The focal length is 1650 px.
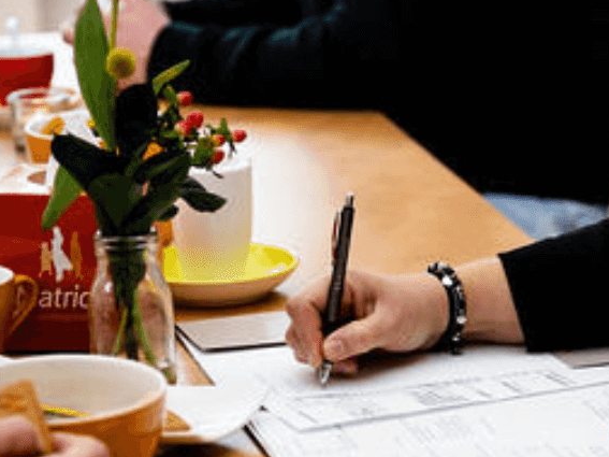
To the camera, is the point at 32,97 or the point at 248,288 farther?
the point at 32,97

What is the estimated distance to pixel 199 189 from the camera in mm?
1188

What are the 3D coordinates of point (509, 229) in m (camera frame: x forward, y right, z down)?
(1.64, 0.21, 0.00)

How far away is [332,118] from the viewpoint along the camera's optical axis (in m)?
2.25

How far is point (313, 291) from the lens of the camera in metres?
1.30

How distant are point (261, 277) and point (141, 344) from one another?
0.97ft

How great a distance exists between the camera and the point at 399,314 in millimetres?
1287

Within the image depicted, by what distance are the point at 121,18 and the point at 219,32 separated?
0.16 meters

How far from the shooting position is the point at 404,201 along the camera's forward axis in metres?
1.77

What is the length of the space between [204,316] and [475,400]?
329mm

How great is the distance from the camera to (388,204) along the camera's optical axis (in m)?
1.76

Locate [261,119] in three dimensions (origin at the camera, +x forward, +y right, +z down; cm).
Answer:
(223, -6, -15)

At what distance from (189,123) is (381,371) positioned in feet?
0.79

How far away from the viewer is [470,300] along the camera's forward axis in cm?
134

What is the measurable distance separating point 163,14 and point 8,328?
4.18 feet

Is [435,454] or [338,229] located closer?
[435,454]

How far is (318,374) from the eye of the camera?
1.26m

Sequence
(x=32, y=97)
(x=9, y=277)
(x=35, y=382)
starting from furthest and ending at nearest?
(x=32, y=97) > (x=9, y=277) > (x=35, y=382)

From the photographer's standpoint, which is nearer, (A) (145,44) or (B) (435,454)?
(B) (435,454)

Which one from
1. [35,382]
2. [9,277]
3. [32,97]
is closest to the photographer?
[35,382]

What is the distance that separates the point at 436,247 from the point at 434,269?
0.23 meters

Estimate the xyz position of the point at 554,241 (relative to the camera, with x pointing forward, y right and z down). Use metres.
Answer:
(1.43, 0.22, 0.01)

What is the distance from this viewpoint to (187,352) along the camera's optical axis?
52.3 inches
